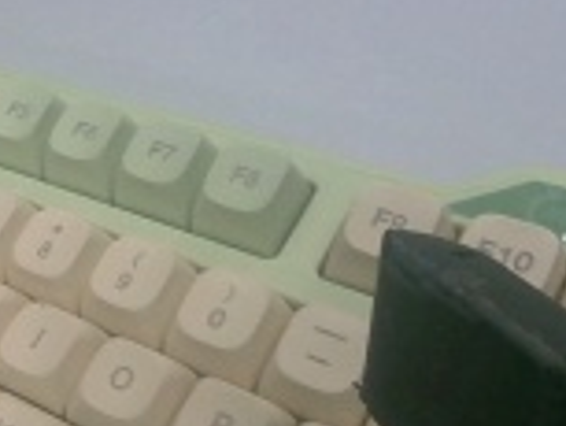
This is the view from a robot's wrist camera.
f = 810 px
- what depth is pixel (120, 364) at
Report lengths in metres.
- Depth: 0.137 m.
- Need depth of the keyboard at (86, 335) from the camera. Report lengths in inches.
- The depth is 5.6 in.
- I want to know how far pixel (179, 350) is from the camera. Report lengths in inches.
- 5.6 in or so.
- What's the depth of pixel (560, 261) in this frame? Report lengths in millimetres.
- About 141 mm from the camera.
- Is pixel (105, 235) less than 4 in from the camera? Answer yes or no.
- no
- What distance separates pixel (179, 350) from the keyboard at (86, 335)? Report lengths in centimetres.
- ~1.7 cm
